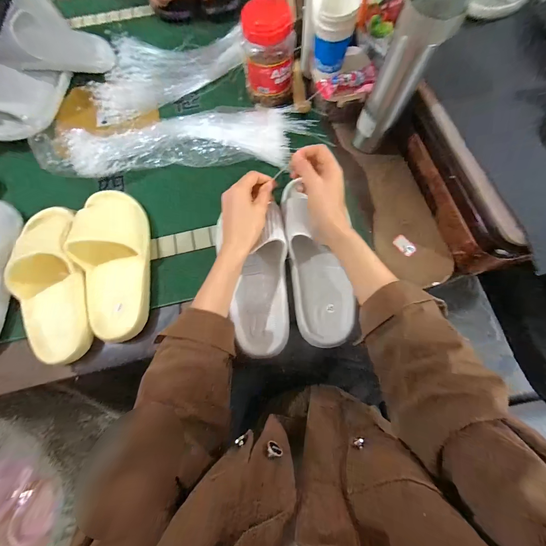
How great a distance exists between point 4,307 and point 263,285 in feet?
1.398

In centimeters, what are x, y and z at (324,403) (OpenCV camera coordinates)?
(6.9, 17.5, 34.7)

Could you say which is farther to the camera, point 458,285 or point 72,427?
point 458,285

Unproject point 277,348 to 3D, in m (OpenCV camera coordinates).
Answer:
(0.006, 0.110, 0.372)

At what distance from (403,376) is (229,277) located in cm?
24.0

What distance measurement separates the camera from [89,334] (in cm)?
38.1

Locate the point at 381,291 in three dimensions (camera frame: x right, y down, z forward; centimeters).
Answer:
(13.3, 2.3, 31.7)

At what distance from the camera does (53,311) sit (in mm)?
397

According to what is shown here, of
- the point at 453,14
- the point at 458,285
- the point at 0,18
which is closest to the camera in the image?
the point at 453,14

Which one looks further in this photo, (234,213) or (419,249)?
(419,249)

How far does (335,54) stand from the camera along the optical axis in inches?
17.76

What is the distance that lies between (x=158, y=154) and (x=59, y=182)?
0.799ft

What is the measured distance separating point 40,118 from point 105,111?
132mm

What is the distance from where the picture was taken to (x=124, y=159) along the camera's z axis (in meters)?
0.478

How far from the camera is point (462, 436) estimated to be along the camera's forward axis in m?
0.225

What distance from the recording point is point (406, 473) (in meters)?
0.226

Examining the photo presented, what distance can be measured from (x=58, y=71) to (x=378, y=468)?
893mm

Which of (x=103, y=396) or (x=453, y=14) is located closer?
(x=453, y=14)

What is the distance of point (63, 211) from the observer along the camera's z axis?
0.443m

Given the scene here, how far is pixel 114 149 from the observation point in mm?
477

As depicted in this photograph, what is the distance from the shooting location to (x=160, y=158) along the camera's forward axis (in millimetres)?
494

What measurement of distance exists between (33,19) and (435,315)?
92.4 cm

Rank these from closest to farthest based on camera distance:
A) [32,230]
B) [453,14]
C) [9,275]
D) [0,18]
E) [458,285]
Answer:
[453,14] < [9,275] < [32,230] < [0,18] < [458,285]
